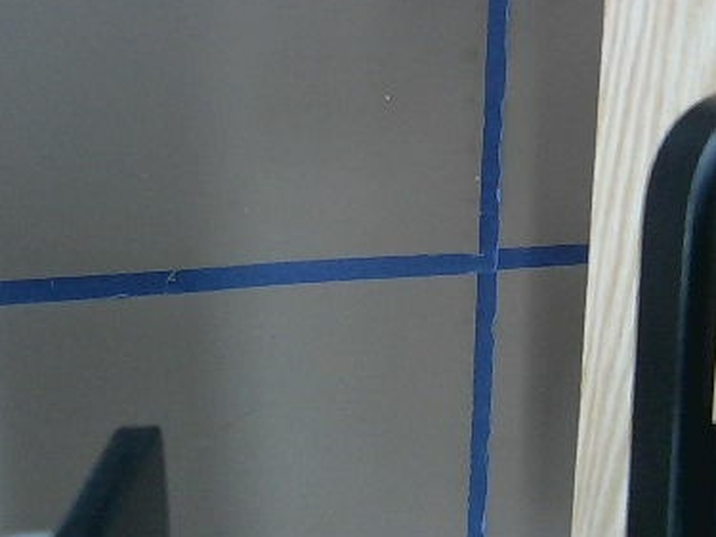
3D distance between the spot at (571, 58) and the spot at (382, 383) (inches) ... 6
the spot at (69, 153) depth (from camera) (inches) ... 13
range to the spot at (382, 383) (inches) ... 16
